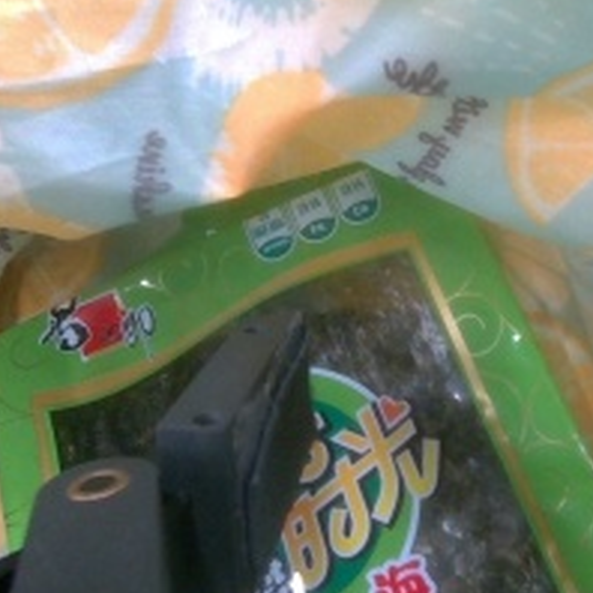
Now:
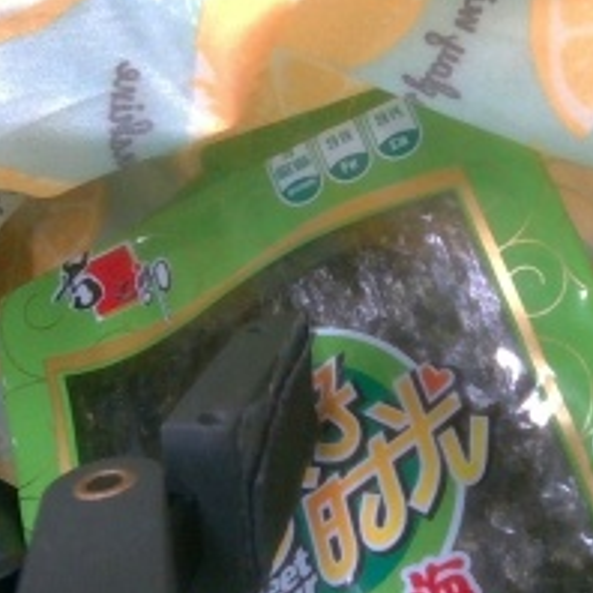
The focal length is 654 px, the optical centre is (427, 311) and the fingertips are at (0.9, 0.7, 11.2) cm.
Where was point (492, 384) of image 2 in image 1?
[442, 412]
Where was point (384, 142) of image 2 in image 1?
[348, 209]
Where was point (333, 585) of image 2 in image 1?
[307, 588]
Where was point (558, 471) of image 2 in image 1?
[497, 482]
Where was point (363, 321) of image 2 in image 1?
[330, 361]
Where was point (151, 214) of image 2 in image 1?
[134, 266]
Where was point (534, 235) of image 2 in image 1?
[475, 289]
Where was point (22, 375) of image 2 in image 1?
[8, 411]
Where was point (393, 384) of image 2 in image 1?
[356, 414]
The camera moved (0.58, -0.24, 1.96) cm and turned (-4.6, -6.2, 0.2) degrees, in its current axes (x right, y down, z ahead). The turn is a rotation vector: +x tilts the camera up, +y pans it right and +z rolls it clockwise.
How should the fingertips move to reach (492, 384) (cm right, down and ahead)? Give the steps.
Same point in image 1: (442, 412)
Lens distortion: small
Without the rotation = (442, 412) rotated by (4.6, 6.2, -0.2) degrees = (513, 359)
Shift in y = 359 - 384 = -25 px
Pixels from centre = 359 - 311 = 48 px
Depth = (focal length * move down - pixels from centre * move ahead) / shift = (654 * (-0.24) - 48 * 1.96) / (-25) = (-156.96 - 94.08) / (-25) = -251.04 / (-25) = 10.0 cm
Right of the camera = (x - centre x) * depth / focal length = (492 - 427) * 10.0 / 654 = 1.0 cm
Down from the camera = (y - centre y) * depth / focal length = (384 - 311) * 10.0 / 654 = 1.1 cm
From the fingertips = (right, down, depth) - fingertips = (1.0, 1.1, 10.0) - (0.9, 0.7, 11.2) = (0.1, 0.4, -1.2) cm
Is that point where the fingertips would close? yes
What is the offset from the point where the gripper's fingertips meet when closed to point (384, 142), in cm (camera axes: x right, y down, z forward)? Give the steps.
Same point in image 1: (348, 209)
Lens distortion: small
Without the rotation = (348, 209) rotated by (4.6, 6.2, -0.2) degrees = (418, 155)
Shift in x = 418 - 384 = 34 px
Pixels from centre = 418 - 427 = -9 px
Depth = (focal length * move right - pixels from centre * move ahead) / shift = (654 * 0.58 - (-9) * 1.96) / 34 = (379.32 - (-17.64)) / 34 = 396.96 / 34 = 11.7 cm
Right of the camera = (x - centre x) * depth / focal length = (384 - 427) * 11.7 / 654 = -0.8 cm
Down from the camera = (y - centre y) * depth / focal length = (142 - 311) * 11.7 / 654 = -3.0 cm
From the fingertips = (right, down, depth) - fingertips = (-0.8, -3.0, 11.7) - (0.9, 0.7, 11.2) = (-1.7, -3.7, 0.5) cm
Is that point where the fingertips would close? no
